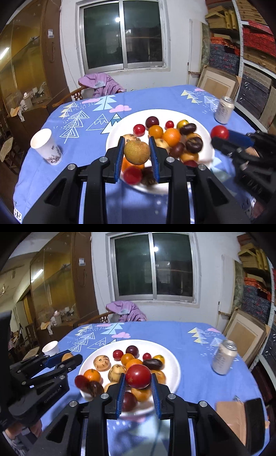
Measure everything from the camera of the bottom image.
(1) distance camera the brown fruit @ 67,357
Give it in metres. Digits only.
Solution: 0.146
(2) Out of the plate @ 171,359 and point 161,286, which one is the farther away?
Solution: point 161,286
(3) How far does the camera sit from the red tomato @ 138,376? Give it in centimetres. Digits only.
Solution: 11.0
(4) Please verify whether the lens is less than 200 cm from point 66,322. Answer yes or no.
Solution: Yes.
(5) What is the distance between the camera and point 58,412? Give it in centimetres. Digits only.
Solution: 17.4
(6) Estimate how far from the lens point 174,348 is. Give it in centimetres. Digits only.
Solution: 36.8
